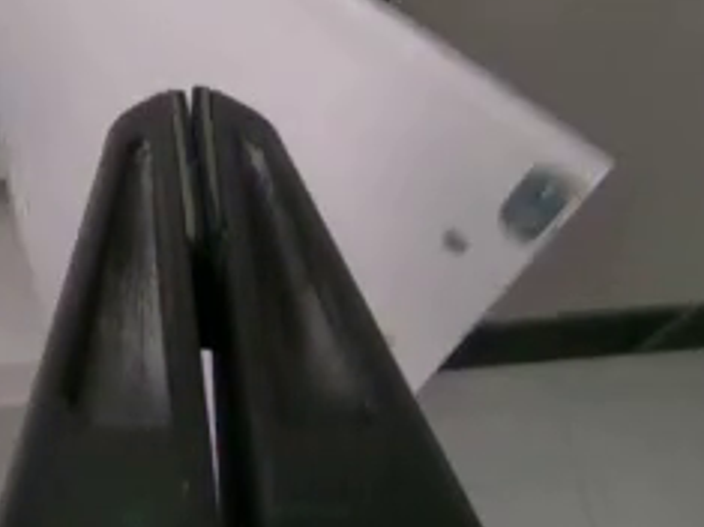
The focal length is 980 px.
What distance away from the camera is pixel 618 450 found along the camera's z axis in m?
1.18

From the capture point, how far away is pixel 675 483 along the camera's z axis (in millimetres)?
1182

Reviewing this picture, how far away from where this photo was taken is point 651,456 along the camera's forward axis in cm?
118.4

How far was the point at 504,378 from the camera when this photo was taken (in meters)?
1.19

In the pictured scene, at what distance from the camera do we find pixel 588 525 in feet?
3.75

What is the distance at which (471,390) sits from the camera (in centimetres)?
117.2

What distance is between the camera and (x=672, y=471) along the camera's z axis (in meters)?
1.19
